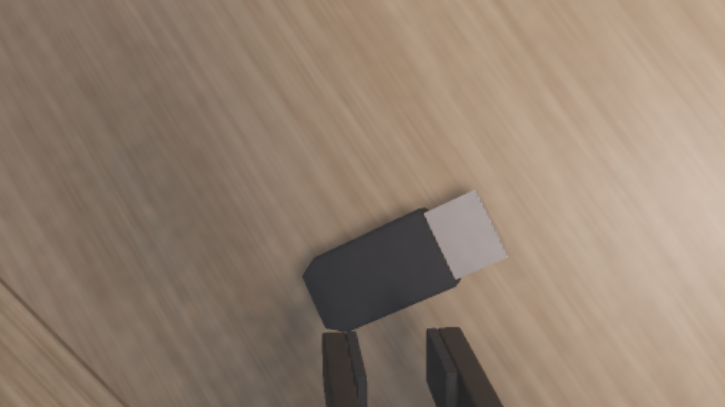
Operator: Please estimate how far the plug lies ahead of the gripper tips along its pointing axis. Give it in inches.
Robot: 1.8
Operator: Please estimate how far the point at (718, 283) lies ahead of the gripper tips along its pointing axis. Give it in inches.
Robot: 1.2
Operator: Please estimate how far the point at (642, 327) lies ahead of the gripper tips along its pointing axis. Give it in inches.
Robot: 1.3
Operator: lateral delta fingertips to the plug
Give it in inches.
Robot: 0.4 to the right
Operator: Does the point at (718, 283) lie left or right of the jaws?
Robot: right
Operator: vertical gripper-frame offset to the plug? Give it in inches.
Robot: 0.2 up
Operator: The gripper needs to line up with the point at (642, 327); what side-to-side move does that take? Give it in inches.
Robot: 3.0 to the right
